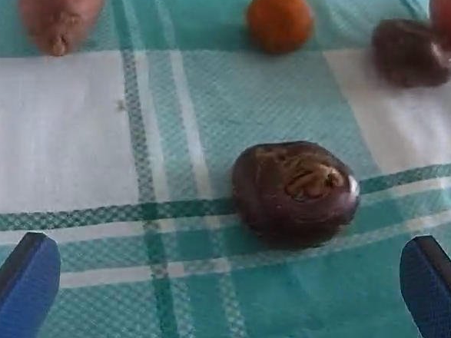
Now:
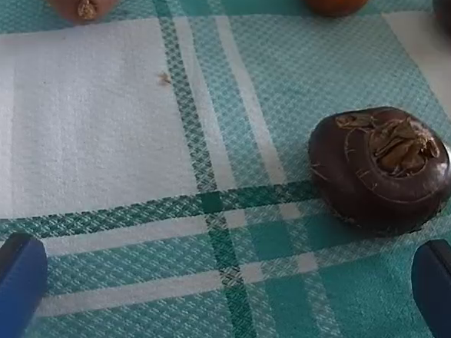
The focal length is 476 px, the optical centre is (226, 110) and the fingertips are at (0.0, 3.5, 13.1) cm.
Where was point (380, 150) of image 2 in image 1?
[287, 179]
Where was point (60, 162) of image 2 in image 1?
[32, 171]
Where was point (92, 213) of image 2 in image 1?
[55, 213]
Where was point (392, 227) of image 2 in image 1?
[297, 242]
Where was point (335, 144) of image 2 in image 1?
[250, 171]
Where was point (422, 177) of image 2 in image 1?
[322, 203]
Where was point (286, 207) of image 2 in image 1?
[210, 218]
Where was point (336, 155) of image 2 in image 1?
[250, 180]
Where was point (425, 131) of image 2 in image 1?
[331, 164]
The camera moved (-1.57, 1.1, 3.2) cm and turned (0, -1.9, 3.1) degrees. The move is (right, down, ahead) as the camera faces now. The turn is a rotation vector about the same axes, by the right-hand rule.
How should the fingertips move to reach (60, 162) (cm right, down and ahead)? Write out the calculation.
Match in image 1: (32, 171)
Lens distortion: too large to triangulate
Depth by eye ≈ 13.4 cm
Right of the camera ≈ -4.9 cm
Down from the camera ≈ 1.5 cm
Offset = (right, down, depth) - fingertips = (-4.9, 1.5, 13.4) - (0.0, 3.5, 13.1) = (-4.9, -2.0, 0.3) cm
Between the fingers? maybe
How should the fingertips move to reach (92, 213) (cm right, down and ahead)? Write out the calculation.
Match in image 1: (55, 213)
Lens distortion: too large to triangulate
Depth by eye ≈ 12.5 cm
Right of the camera ≈ -3.7 cm
Down from the camera ≈ 2.8 cm
Offset = (right, down, depth) - fingertips = (-3.7, 2.8, 12.5) - (0.0, 3.5, 13.1) = (-3.7, -0.7, -0.6) cm
Between the fingers? maybe
